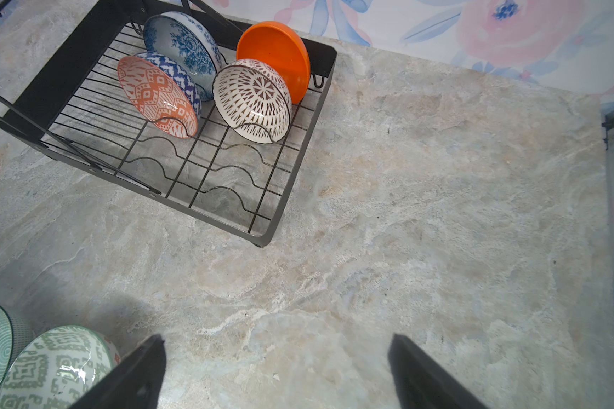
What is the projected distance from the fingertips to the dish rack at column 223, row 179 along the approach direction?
28.6 centimetres
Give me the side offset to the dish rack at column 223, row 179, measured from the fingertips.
7.9 centimetres left
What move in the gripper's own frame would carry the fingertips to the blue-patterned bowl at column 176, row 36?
14.8 centimetres left, 14.9 centimetres up and 37.6 centimetres forward
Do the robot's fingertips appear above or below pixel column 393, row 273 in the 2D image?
below
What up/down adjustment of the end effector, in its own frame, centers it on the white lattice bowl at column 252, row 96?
7.2 centimetres up
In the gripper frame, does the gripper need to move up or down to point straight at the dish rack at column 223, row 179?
down
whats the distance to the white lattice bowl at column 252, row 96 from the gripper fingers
33.9 centimetres
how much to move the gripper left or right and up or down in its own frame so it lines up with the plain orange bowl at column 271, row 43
0.4 centimetres left and 13.5 centimetres up
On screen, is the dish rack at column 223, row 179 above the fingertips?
yes
